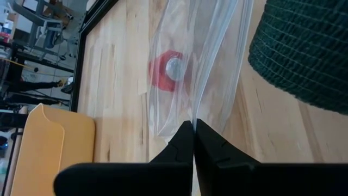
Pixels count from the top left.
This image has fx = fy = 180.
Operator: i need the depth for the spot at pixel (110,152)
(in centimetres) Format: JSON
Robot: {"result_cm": 38.8}
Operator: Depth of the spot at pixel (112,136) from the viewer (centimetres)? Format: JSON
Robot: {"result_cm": 39.5}
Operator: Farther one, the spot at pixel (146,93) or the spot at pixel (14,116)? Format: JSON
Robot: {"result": "spot at pixel (14,116)"}
